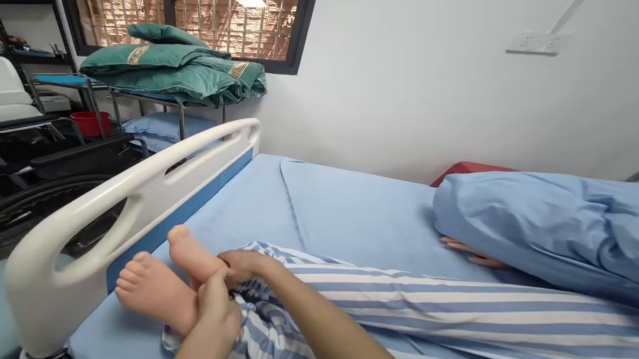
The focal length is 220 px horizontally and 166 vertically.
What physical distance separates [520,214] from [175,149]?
74.9cm

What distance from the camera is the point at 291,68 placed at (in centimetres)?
112.7

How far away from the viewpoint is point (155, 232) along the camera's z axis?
0.41m

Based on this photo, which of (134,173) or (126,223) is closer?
(134,173)

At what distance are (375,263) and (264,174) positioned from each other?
48.4cm

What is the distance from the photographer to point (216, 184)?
2.079 feet

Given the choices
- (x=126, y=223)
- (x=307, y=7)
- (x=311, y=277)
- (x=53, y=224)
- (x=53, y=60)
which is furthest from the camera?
(x=53, y=60)

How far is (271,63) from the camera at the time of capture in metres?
1.15

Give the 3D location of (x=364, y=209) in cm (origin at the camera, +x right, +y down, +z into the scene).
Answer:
(12.9, 12.0, 79.4)

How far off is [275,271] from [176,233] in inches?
6.85

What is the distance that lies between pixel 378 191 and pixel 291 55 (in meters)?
1.04

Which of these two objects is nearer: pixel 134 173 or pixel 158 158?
pixel 134 173

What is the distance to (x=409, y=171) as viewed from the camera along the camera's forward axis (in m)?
1.48

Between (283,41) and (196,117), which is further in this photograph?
(283,41)

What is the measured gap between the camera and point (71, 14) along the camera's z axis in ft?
2.85

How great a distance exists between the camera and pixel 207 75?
77.7cm

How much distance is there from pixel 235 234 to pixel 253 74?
997 millimetres

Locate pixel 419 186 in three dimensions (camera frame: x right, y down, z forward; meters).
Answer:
(0.380, 0.024, 1.063)

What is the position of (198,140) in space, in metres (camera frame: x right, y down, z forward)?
(-0.285, -0.121, 0.457)

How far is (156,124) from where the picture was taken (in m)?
1.11

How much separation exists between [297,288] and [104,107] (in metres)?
2.45

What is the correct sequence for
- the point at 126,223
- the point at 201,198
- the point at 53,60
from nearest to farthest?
the point at 126,223 < the point at 201,198 < the point at 53,60

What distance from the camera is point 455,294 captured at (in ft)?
1.66
